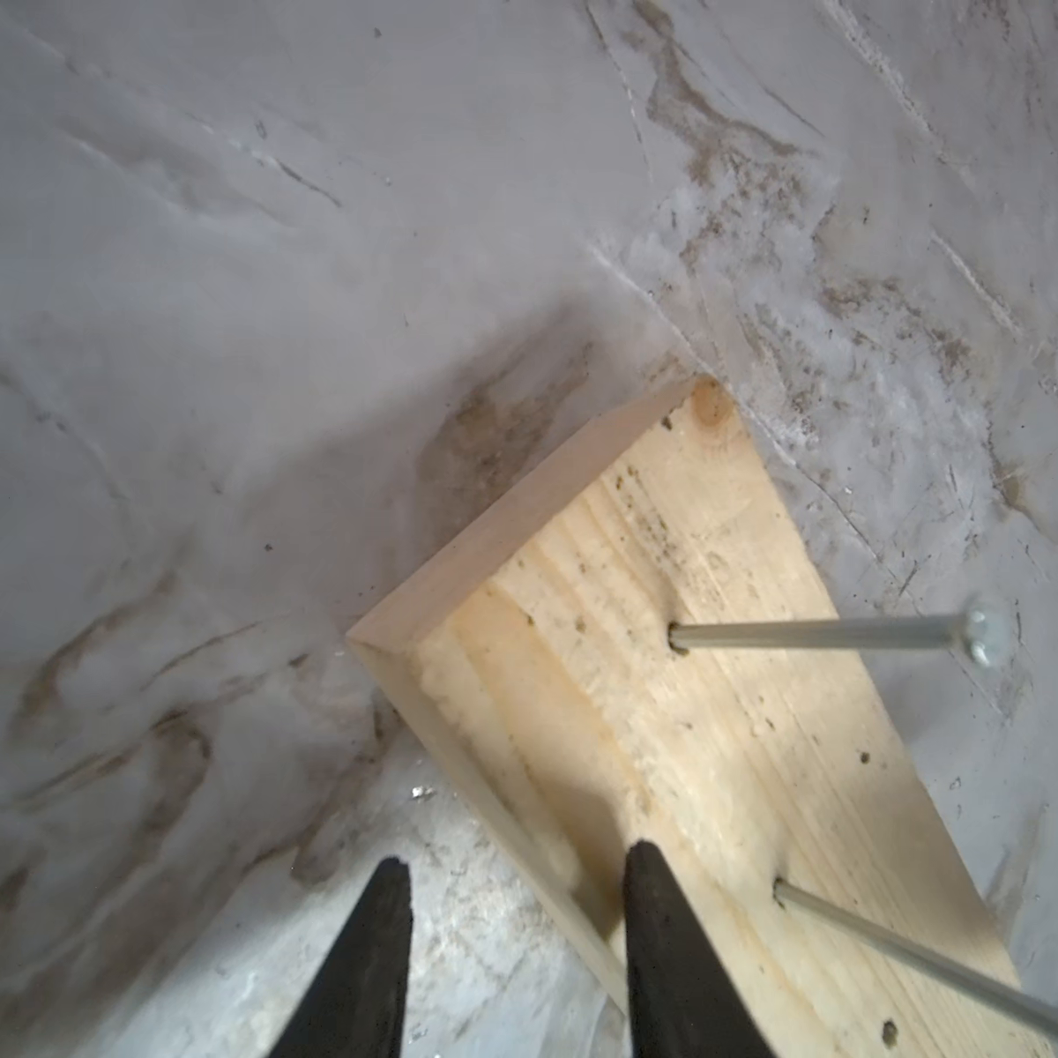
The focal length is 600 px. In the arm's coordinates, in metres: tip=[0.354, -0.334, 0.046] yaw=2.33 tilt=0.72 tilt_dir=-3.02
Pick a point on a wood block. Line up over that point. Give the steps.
Wood block: pixel (597, 740)
Where the gripper would land: (427, 827)
Gap right in the picture ~ 0.013 m
Gap up in the picture ~ 0.022 m
Picture right, in the arm's axes = (cos(yaw), sin(yaw)) = (cos(2.33), sin(2.33)) = (-0.688, 0.725)
Picture up, in the arm's axes = (-sin(yaw), cos(yaw)) = (-0.725, -0.688)
Move = gap right * picture right + gap up * picture up = 0.013 * (-0.688, 0.725) + 0.022 * (-0.725, -0.688) = (-0.025, -0.006) m
Target = tip + move = (0.354, -0.334) + (-0.025, -0.006) = (0.329, -0.340) m
Distance to move = sqrt((-0.025)**2 + (-0.006)**2) = 0.026 m
Already lined up (within 0.02 m)? 0.026 >= 0.02, so no
